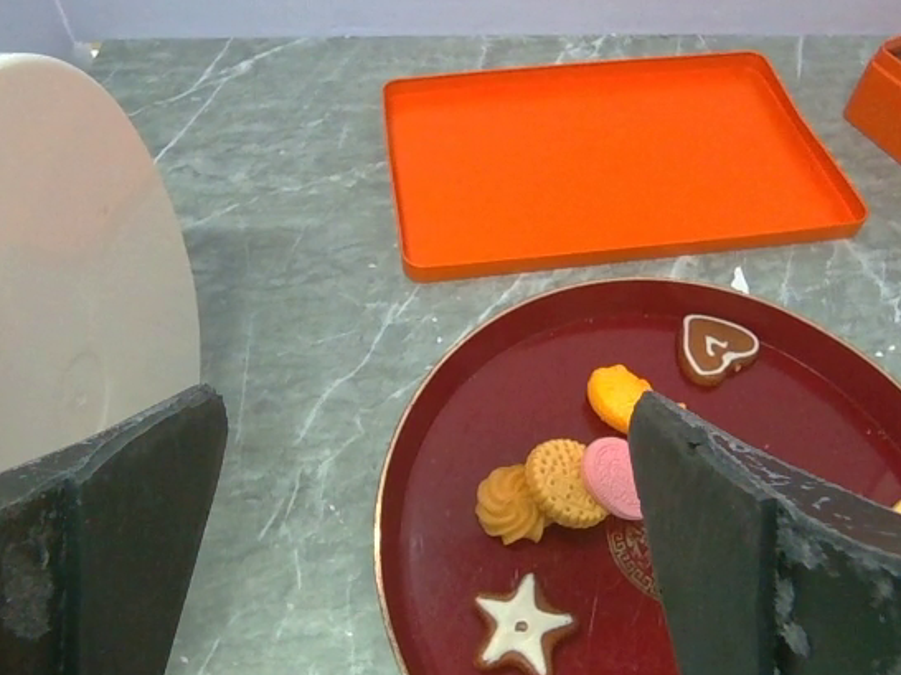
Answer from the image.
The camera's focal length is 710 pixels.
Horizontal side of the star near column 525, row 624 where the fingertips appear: left
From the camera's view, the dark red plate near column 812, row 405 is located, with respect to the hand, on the right.
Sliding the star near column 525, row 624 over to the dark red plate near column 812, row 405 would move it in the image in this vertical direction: up.
